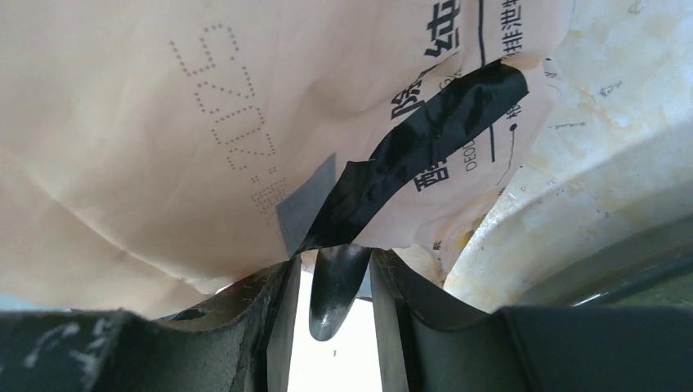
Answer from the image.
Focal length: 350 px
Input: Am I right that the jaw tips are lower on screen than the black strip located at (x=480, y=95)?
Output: Yes
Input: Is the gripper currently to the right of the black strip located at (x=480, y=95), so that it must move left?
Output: No
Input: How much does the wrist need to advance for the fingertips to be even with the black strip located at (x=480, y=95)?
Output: 0.8 centimetres
